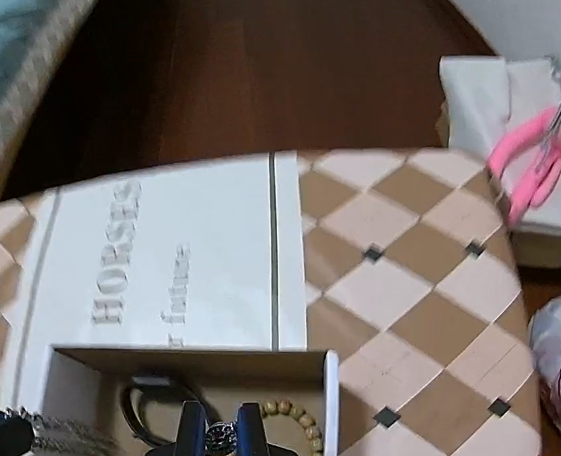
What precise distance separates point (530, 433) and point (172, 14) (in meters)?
1.755

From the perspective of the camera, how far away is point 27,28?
614 mm

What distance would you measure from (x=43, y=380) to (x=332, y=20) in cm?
141.7

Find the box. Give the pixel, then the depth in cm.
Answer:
(330, 410), 18.3 cm

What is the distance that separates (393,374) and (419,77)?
1.055m

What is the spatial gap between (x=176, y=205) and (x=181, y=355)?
16.9 centimetres

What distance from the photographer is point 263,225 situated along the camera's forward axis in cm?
33.0

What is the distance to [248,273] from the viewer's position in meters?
0.308

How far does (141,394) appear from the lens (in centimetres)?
26.4

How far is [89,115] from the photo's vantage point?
3.929 ft

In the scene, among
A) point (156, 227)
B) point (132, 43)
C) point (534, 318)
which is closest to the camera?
point (156, 227)

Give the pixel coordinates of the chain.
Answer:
[70, 429]

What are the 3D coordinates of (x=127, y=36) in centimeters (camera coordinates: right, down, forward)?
(-58.1, -81.5, 146.3)

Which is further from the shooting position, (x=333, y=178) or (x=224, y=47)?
(x=224, y=47)

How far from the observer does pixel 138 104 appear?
117.8cm

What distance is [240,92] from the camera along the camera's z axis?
1.129m

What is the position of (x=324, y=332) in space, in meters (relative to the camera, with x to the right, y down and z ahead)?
(0.032, 0.071, 0.277)

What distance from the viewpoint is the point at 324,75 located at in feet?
3.709

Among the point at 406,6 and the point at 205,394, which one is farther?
the point at 406,6
